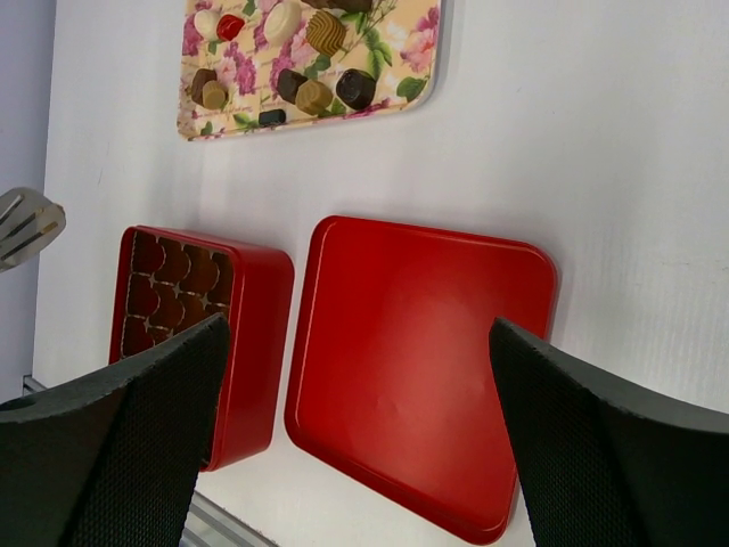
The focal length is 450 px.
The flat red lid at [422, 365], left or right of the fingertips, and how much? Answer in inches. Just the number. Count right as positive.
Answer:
1.6
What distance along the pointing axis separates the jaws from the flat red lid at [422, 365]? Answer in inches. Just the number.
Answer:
2.5
